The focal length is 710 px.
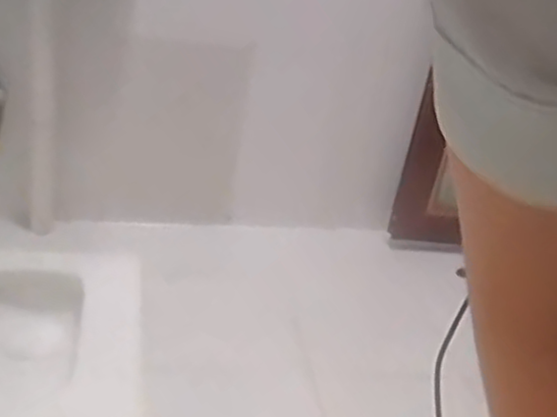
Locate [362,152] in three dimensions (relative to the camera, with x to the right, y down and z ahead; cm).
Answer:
(20.0, -13.5, 173.3)

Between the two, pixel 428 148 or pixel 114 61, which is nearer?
pixel 114 61

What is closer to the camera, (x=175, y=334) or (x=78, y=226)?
(x=175, y=334)

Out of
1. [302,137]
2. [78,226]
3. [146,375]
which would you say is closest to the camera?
[146,375]

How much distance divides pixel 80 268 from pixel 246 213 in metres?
0.409

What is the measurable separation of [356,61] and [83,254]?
77.0cm

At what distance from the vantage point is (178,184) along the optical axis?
1592 mm

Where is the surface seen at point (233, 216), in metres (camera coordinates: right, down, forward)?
(-0.104, 0.018, 1.635)

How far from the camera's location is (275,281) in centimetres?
147.4

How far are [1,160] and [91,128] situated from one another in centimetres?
19.3

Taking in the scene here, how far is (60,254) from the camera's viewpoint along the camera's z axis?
143.6 centimetres

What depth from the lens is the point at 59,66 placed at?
1.426 metres

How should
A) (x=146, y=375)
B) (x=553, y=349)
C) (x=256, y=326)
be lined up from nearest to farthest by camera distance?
1. (x=553, y=349)
2. (x=146, y=375)
3. (x=256, y=326)

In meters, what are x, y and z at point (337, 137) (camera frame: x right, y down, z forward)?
(0.140, -0.168, 1.710)

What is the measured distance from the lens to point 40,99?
1.440 meters

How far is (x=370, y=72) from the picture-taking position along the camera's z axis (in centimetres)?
170.8

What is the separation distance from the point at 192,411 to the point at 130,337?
0.215m

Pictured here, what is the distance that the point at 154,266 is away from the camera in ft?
4.805

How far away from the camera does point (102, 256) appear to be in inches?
57.55

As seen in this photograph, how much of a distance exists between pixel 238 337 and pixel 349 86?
0.685 meters

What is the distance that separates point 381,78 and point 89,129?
697 millimetres

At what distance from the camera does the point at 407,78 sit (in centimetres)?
174.1

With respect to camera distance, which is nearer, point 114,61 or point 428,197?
point 114,61
